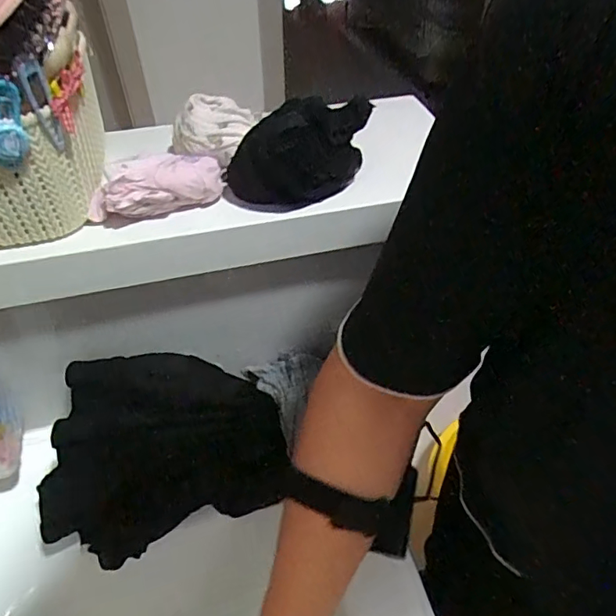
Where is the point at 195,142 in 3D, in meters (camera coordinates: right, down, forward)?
(-0.097, -0.141, 0.431)

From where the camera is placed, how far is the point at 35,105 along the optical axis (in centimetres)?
31.9

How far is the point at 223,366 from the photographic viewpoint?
54.8 cm

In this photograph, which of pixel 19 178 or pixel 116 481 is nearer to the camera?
pixel 19 178

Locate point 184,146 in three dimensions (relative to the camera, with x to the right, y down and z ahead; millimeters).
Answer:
(-107, -141, 439)

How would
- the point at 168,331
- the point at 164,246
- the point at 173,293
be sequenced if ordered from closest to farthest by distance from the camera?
the point at 164,246
the point at 173,293
the point at 168,331

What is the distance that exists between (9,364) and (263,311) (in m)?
0.241

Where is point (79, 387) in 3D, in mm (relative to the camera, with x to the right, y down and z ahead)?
(-207, 72, 456)

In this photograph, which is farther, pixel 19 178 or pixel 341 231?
pixel 341 231

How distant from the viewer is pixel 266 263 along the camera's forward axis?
17.47 inches

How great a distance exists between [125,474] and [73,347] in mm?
130

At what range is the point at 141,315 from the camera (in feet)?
1.529

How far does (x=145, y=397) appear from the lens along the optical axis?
1.555ft

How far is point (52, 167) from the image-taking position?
1.148 feet

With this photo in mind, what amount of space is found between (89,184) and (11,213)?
61 millimetres

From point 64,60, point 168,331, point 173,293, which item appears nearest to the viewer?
point 64,60

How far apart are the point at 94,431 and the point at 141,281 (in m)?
0.151

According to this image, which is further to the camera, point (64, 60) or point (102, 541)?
point (102, 541)

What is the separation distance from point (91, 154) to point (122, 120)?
48.2cm

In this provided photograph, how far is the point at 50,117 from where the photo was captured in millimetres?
328

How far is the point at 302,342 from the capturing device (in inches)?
22.00

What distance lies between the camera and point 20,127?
1.042 feet

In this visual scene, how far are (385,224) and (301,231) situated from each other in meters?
0.078
